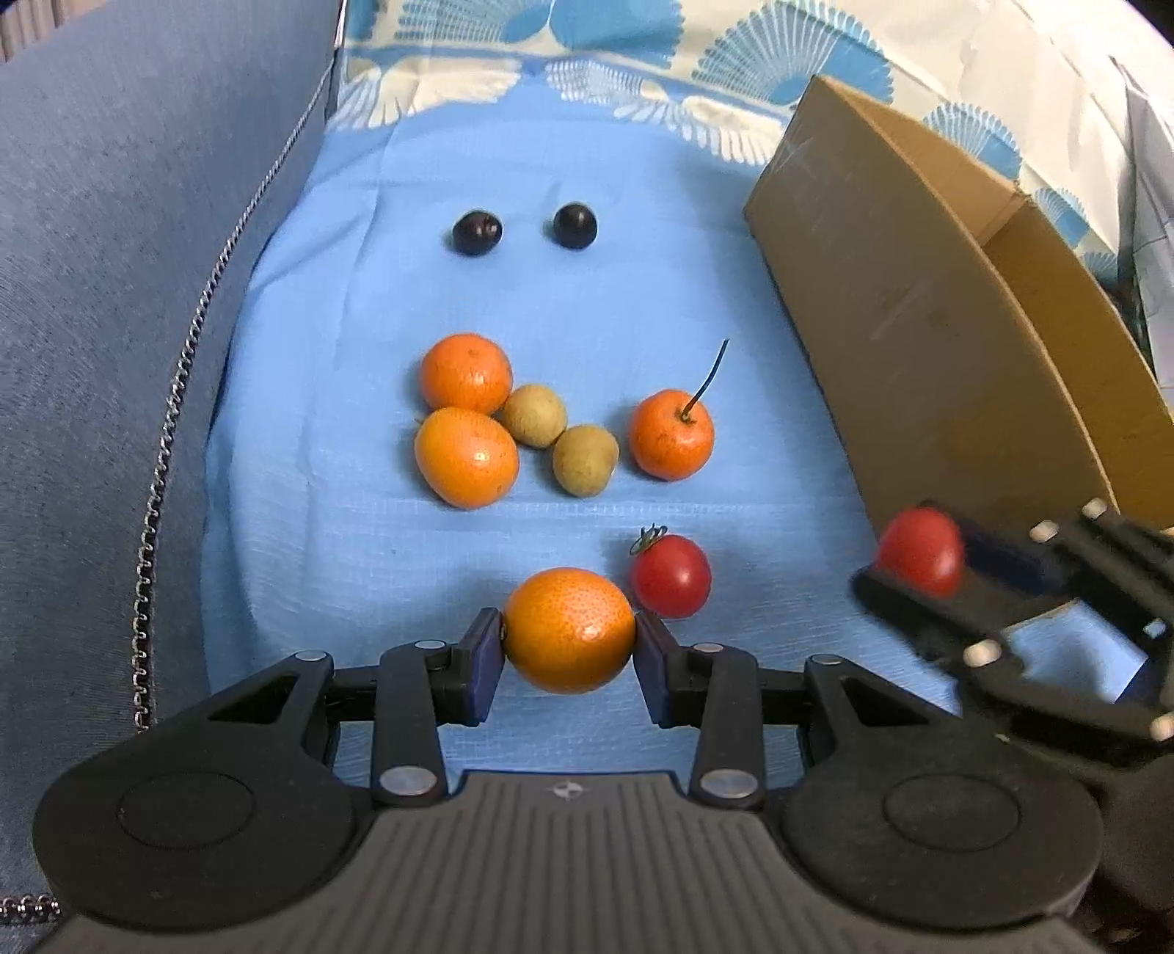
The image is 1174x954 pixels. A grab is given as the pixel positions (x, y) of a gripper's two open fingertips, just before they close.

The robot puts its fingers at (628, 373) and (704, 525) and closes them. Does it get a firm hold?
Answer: Yes

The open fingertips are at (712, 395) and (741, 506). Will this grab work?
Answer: No

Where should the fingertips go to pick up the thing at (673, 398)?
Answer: [[611, 406], [719, 484]]

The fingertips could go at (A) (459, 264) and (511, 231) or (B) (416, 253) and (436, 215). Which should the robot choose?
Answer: A

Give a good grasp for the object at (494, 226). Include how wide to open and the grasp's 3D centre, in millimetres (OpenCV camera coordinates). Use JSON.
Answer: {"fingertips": [[416, 229], [536, 255]], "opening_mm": 71, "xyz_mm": [-53, -140, 280]}

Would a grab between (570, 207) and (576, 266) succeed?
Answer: Yes

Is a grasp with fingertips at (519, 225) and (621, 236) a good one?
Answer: Yes

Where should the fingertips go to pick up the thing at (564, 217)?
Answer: [[515, 221], [629, 244]]

